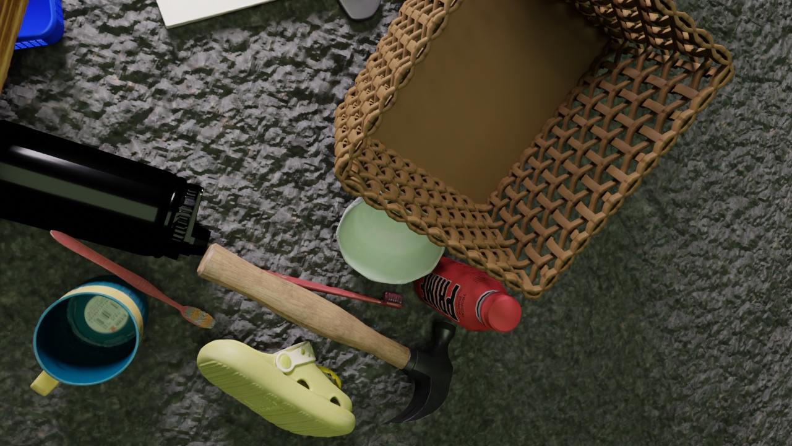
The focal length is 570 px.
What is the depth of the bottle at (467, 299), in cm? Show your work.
Edges: (429, 273), (516, 327)
Physical size ≈ 10.9 cm
Size in pixels = √((516 - 429)² + (327 - 273)²) = 102 px
Distance from the camera = focal length × physical size / size in pixels = 570 × 10.9 / 102 = 60.9 cm
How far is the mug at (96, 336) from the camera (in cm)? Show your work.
Edges: (93, 278), (93, 385)
Physical size ≈ 10.1 cm
Size in pixels = 385 - 278 = 107 px
Distance from the camera = focal length × physical size / size in pixels = 570 × 10.1 / 107 = 53.8 cm
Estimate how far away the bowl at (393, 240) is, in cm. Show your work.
Edges: (341, 216), (433, 270)
Physical size ≈ 11.7 cm
Size in pixels = √((433 - 341)² + (270 - 216)²) = 107 px
Distance from the camera = focal length × physical size / size in pixels = 570 × 11.7 / 107 = 62.3 cm
